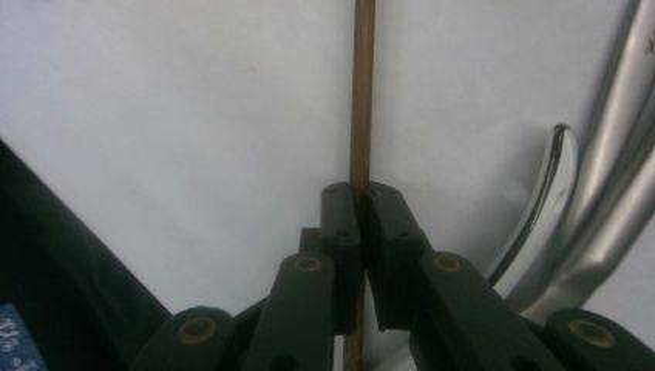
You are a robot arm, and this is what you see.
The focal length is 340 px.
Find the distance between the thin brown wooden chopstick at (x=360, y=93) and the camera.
10.4cm
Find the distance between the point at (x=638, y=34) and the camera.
9.1cm
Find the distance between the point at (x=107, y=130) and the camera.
12.3cm
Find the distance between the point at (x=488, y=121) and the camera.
10.2cm
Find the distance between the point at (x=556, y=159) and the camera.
9.8cm
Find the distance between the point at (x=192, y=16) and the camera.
11.2cm
